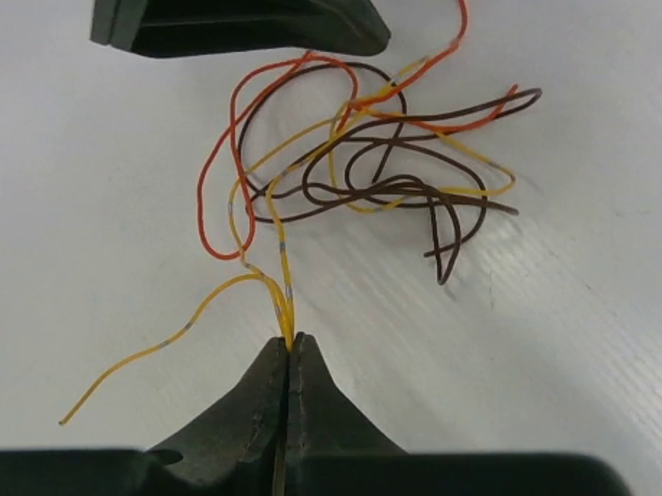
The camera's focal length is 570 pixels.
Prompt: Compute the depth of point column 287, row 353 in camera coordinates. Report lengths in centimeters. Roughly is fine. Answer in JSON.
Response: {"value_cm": 13}

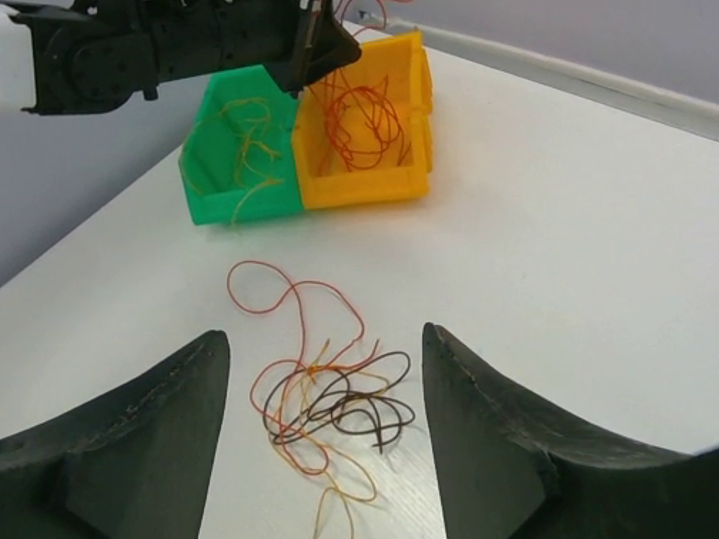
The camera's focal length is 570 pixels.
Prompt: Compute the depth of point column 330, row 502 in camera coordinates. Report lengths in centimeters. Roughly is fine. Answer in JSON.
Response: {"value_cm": 39}

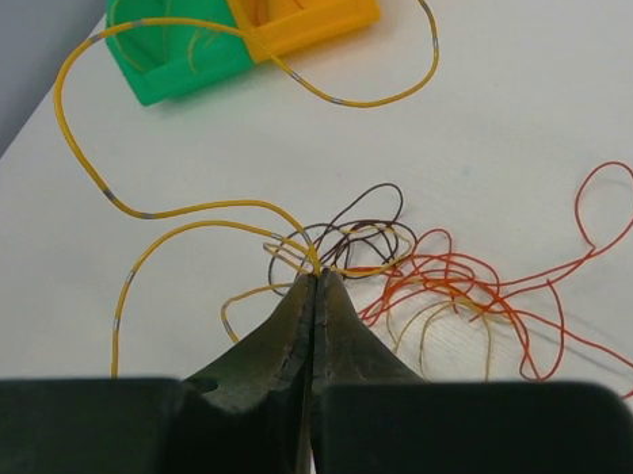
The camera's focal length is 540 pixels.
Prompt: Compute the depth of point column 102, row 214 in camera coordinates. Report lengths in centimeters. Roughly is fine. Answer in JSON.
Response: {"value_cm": 52}

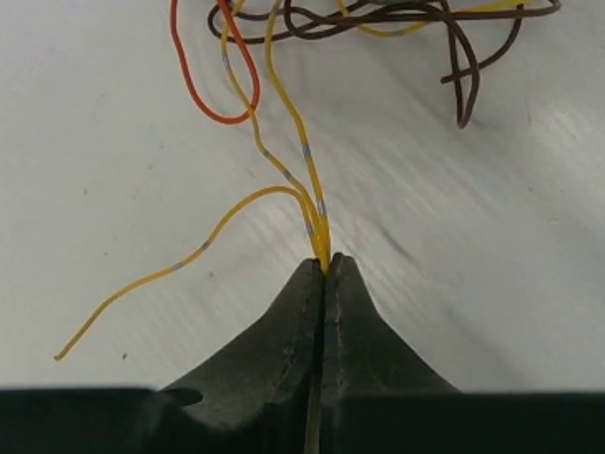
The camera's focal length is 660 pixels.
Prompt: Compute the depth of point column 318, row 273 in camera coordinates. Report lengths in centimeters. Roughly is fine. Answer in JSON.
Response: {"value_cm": 13}

